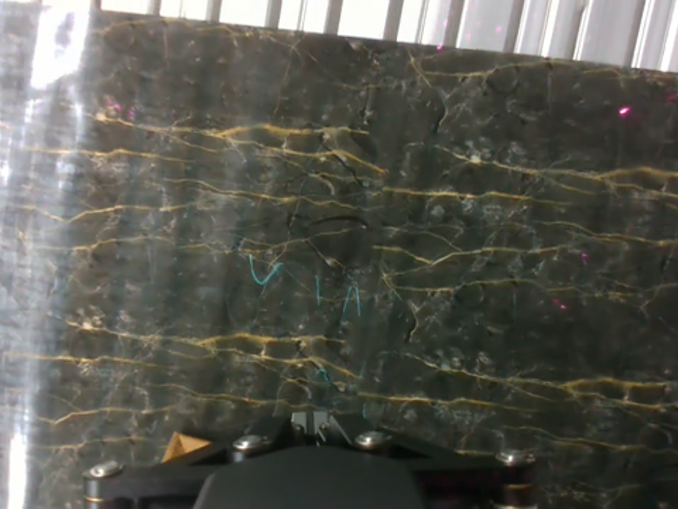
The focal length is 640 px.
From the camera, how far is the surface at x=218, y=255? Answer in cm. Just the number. 44.6
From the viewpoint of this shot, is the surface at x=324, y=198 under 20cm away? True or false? false
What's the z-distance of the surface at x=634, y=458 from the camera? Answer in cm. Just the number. 46.5
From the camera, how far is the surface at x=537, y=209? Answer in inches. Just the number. 17.4
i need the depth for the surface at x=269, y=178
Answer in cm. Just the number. 43.8
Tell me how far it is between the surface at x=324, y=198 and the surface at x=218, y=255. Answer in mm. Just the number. 84
